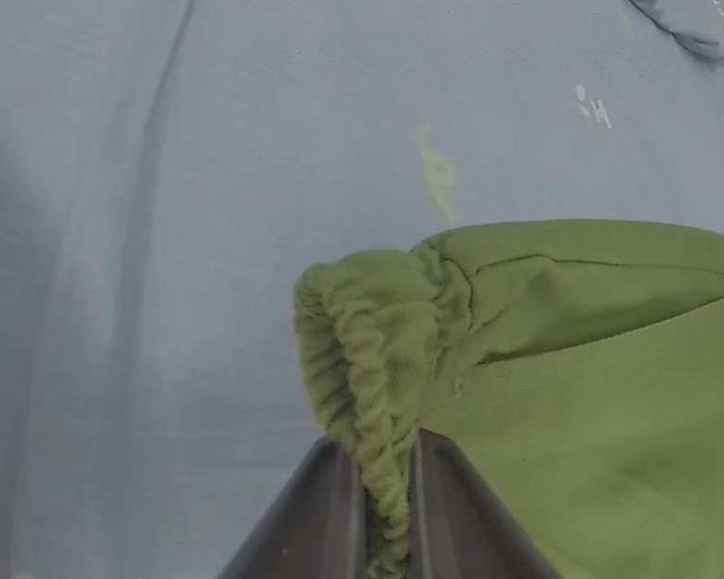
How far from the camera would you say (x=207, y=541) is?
0.148 m

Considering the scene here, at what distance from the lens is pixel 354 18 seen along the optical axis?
22.3cm

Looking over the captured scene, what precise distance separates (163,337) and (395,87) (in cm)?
16.2

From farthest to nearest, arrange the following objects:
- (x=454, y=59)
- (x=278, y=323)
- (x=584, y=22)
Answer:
(x=584, y=22) → (x=454, y=59) → (x=278, y=323)

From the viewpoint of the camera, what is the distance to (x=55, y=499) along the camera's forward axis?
0.413 feet

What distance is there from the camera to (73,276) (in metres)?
0.139

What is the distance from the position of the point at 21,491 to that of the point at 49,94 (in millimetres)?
126

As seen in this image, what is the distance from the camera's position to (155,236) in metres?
0.156

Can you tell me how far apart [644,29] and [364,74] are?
501mm

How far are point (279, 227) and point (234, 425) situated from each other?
0.073 metres

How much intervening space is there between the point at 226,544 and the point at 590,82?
40.0 cm

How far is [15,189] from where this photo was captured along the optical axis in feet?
0.433

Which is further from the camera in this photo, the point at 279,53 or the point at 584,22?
the point at 584,22

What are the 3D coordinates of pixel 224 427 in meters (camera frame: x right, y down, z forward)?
(-0.045, 0.046, 0.158)

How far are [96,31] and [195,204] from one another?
0.256 feet

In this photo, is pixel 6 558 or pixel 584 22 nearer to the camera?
pixel 6 558

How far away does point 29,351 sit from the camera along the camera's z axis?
0.424 ft

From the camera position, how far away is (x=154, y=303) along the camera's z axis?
6.01 inches

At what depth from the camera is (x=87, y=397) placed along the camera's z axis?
13.7 centimetres

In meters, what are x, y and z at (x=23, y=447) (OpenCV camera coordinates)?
(-0.096, 0.049, 0.124)

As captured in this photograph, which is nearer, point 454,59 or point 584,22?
point 454,59

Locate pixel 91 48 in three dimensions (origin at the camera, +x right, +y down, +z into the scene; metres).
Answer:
(-0.102, -0.084, 0.150)

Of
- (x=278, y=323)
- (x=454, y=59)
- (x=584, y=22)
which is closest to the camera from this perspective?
(x=278, y=323)
